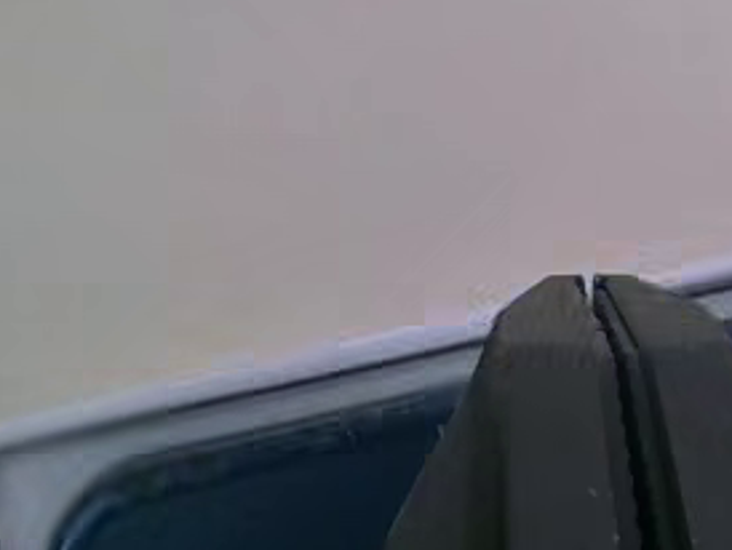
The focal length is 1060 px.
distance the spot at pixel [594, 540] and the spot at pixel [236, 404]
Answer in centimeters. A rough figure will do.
6 cm
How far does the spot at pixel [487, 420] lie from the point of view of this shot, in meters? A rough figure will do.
0.07 m
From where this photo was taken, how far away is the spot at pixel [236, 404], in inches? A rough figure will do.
4 in
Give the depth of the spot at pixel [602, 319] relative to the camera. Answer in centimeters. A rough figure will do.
8 cm
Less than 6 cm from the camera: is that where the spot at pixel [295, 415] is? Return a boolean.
false
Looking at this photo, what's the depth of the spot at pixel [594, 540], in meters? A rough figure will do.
0.06 m
